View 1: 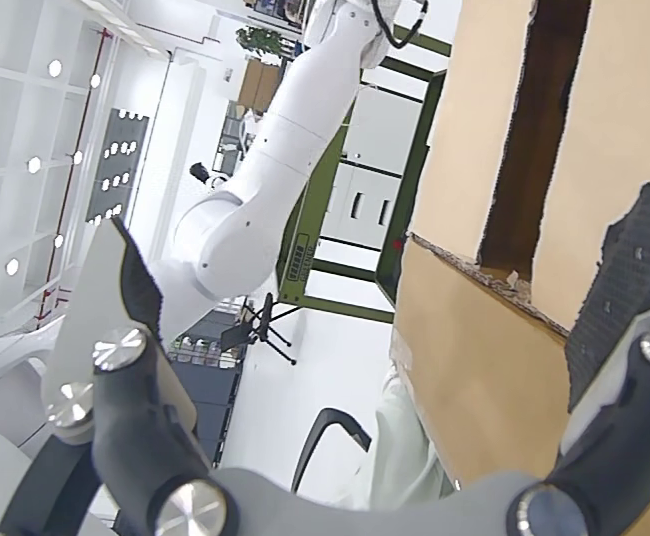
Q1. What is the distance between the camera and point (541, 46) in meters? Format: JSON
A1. {"result_m": 0.30}

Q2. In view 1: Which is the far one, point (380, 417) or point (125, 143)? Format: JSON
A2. {"result": "point (125, 143)"}

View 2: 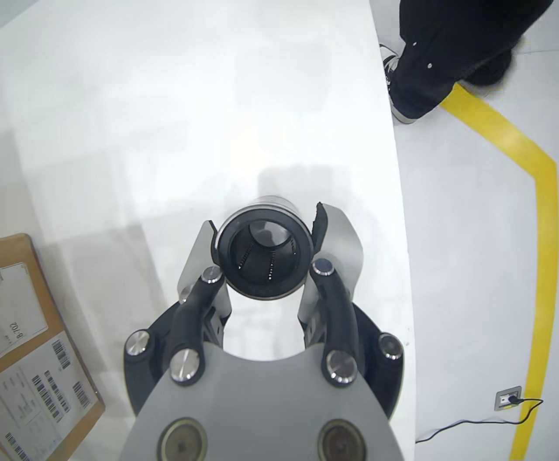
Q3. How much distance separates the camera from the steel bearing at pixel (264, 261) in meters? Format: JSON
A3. {"result_m": 0.13}

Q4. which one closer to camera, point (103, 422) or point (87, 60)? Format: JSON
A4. {"result": "point (87, 60)"}

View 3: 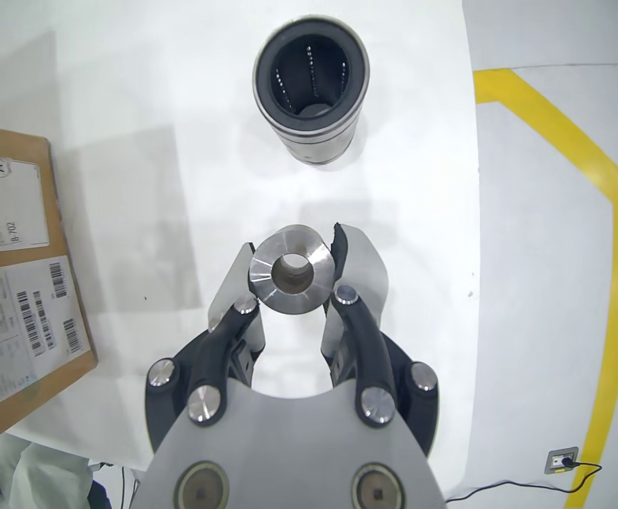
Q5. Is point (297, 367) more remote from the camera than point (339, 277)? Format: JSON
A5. {"result": true}

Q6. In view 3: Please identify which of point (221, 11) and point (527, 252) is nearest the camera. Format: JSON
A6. {"result": "point (221, 11)"}

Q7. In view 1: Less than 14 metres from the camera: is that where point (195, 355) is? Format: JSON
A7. {"result": true}

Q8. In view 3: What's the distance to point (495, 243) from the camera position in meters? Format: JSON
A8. {"result_m": 0.69}

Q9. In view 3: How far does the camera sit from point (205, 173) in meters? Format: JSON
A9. {"result_m": 0.18}

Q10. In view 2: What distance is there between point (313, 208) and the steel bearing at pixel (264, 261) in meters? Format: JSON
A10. {"result_m": 0.06}

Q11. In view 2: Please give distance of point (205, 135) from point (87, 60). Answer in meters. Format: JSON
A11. {"result_m": 0.12}

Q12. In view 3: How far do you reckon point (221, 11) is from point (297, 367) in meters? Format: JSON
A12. {"result_m": 0.29}

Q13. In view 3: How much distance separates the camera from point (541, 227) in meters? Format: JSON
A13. {"result_m": 0.66}

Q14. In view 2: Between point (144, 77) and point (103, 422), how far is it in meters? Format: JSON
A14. {"result_m": 0.41}

